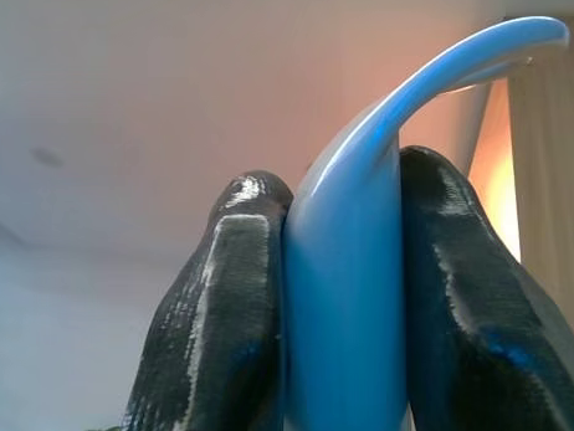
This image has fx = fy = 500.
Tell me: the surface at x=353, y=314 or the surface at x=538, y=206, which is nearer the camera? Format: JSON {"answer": "surface at x=353, y=314"}
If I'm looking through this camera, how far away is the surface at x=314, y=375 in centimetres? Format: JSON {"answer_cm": 7.2}
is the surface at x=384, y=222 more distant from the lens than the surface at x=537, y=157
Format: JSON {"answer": false}
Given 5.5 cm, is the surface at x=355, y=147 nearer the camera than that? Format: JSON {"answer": false}
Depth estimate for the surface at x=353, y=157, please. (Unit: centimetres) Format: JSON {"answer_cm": 7.8}
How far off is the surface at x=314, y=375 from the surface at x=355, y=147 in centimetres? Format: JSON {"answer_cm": 3.4}
